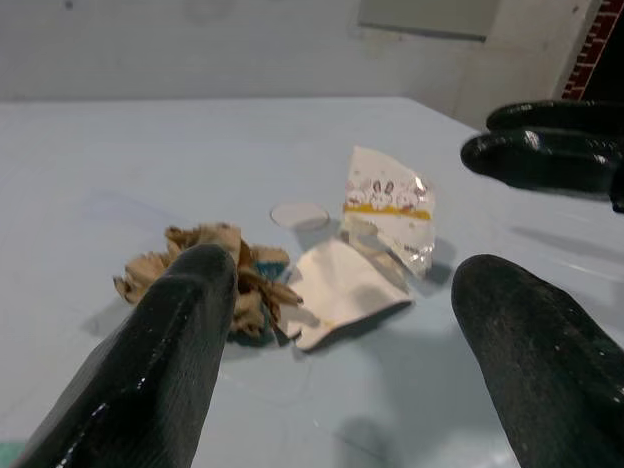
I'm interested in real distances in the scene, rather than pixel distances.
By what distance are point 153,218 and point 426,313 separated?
0.693 ft

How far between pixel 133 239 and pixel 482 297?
257 millimetres

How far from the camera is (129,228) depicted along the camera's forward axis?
29.7 cm

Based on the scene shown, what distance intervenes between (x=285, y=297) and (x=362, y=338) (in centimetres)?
5.1

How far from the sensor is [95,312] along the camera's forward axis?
21.9cm

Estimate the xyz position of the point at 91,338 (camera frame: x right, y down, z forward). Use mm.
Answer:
(-111, 53, 204)

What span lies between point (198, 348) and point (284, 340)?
0.147m

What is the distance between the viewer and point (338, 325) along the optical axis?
229mm

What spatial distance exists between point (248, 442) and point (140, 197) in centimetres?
23.9

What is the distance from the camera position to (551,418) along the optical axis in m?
0.064

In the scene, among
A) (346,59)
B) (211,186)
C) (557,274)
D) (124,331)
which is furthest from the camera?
(346,59)

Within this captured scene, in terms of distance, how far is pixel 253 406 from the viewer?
7.08 inches

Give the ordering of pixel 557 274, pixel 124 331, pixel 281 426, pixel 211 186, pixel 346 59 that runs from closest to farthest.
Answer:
pixel 124 331 → pixel 281 426 → pixel 557 274 → pixel 211 186 → pixel 346 59

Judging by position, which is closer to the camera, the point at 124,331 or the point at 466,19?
the point at 124,331

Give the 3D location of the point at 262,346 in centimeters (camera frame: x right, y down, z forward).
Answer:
(-2.6, 5.8, 21.0)

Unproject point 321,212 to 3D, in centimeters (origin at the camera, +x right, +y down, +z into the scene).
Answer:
(0.8, -1.8, 34.1)

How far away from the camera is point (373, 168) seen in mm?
280

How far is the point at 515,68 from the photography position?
855 millimetres

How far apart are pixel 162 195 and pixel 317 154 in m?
0.187

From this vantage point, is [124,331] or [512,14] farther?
[512,14]

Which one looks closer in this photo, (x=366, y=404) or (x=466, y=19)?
(x=366, y=404)

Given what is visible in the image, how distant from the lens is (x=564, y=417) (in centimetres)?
6.1

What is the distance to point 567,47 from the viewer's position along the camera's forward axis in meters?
0.877
